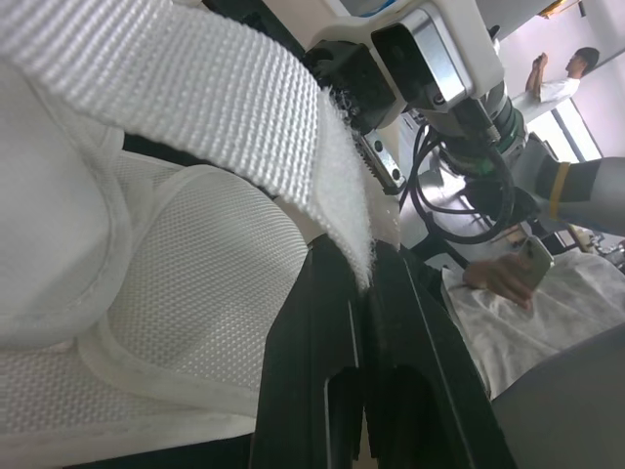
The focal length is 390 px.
Q1. Along the optical axis, what's the offset from the white strap at pixel (196, 108) to pixel (456, 304)?
A1. It's 0.810 metres farther away.

Q2. please estimate depth for pixel (274, 249)
A2. About 0.145 metres from the camera.

Q3. Identify whichever of pixel (321, 196) and pixel (214, 298) lies farther from the camera.
A3. Pixel (214, 298) lies farther out.

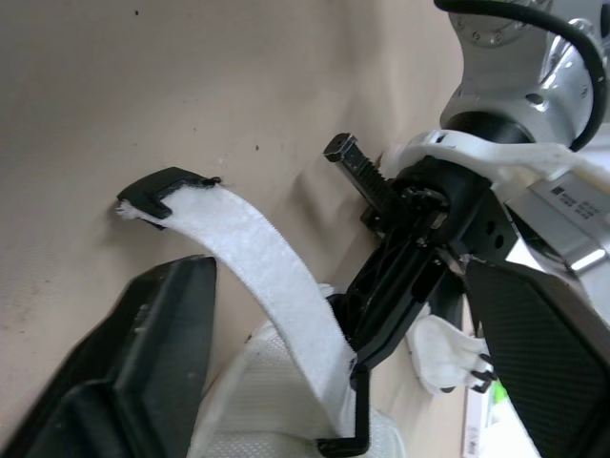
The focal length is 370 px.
Q4. Along the optical axis, what's the offset from pixel (132, 190) to pixel (269, 152)?
A4. It's 0.056 metres farther away.

Q5. please estimate depth for the loose white strap at pixel (262, 262)
A5. About 0.100 metres from the camera.

Q6. Identify whichever of pixel (558, 267) and pixel (109, 93) lies farther from the camera.
A6. Pixel (558, 267) lies farther out.

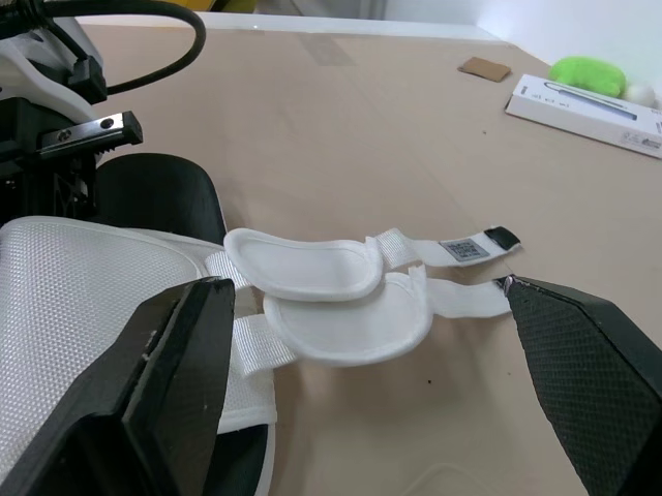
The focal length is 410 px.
Q7. Along the optical axis, what's the offset from pixel (608, 371) to the straps at pixel (341, 300)?
A7. It's 0.110 metres farther away.

Q8. please estimate depth for pixel (231, 313)
A8. About 0.096 metres from the camera.

Q9. Identify whichever of pixel (582, 134) and pixel (469, 362) lies farther from the camera.
A9. Pixel (582, 134) lies farther out.

